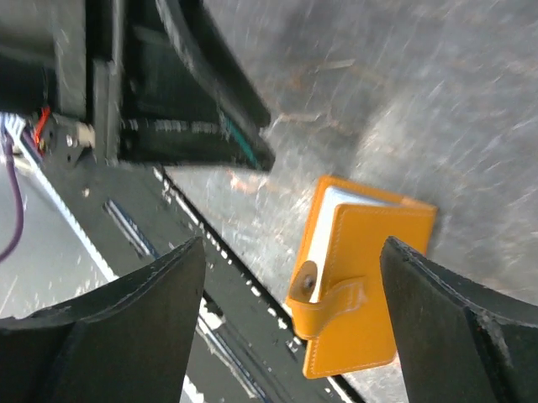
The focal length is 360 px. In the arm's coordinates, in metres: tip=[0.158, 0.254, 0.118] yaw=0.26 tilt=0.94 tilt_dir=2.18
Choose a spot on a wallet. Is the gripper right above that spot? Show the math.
Wallet: at (359, 214)
Going straight down, the gripper lands at: (332, 231)
Error right in the image ≈ 0.012 m
Error up in the image ≈ 0.009 m
Image right, in the arm's axes = (cos(yaw), sin(yaw)) = (cos(0.26), sin(0.26)) = (0.966, 0.257)
Image up, in the arm's axes = (-sin(yaw), cos(yaw)) = (-0.257, 0.966)
Move = error right × image right + error up × image up = 0.012 × (0.966, 0.257) + 0.009 × (-0.257, 0.966) = (0.009, 0.012) m
Goal = tip + move = (0.158, 0.254) + (0.009, 0.012) = (0.167, 0.266) m
Distance to move = √(0.009² + 0.012²) = 0.015 m
Lined up (within 0.02 m)? 0.015 < 0.02, so yes
